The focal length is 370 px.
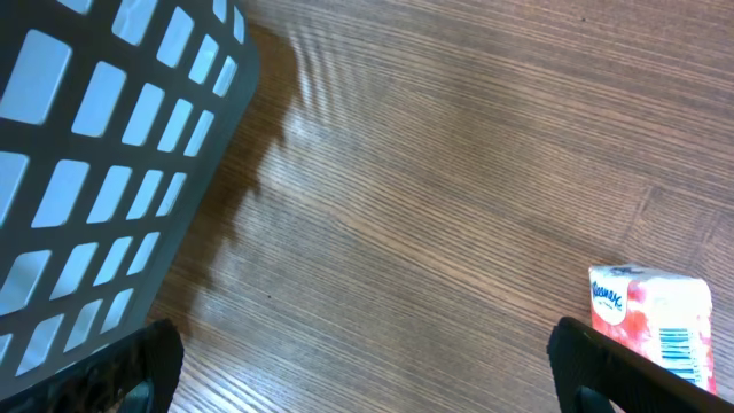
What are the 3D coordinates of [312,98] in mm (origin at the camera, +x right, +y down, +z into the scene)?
(-37, -72, 246)

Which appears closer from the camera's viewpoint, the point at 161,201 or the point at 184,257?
the point at 161,201

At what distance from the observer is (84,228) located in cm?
15.2

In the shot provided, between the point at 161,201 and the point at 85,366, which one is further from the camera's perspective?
the point at 161,201

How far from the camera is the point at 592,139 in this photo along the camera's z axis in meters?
0.217

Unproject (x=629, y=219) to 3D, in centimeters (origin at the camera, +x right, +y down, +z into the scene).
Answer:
(15.0, 0.7, 21.3)

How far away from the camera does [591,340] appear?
3.12 inches

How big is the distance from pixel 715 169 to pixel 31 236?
0.324 meters

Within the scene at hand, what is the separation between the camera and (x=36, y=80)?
0.355ft

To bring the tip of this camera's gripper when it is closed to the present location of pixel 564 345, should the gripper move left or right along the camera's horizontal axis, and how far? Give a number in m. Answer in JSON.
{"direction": "right", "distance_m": 0.048}

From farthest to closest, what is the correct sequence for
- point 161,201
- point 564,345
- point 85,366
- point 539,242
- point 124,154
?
point 539,242 > point 161,201 > point 124,154 > point 564,345 > point 85,366

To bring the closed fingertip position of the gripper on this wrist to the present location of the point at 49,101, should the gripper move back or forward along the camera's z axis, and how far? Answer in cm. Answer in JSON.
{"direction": "forward", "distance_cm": 1.9}

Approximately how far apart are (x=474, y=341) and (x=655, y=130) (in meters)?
0.162

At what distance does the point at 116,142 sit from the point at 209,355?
166 mm

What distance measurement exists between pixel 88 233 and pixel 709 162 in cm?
31.6

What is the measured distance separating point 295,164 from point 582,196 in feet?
0.583

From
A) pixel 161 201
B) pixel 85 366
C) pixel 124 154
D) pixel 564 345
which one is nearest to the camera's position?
pixel 85 366

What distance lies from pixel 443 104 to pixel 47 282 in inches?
8.50

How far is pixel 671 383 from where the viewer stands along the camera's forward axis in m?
0.062

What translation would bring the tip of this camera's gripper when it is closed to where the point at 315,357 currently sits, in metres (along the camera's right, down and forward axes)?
(-0.033, 0.063, 0.146)

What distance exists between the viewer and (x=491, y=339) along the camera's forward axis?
0.223 meters

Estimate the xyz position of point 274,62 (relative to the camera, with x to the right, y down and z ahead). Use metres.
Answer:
(-0.063, -0.098, 0.252)

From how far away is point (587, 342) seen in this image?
0.080 meters

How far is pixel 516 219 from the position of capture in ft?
0.732

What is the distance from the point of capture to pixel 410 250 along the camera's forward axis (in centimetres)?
23.3

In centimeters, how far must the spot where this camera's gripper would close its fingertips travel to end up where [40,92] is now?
12.0
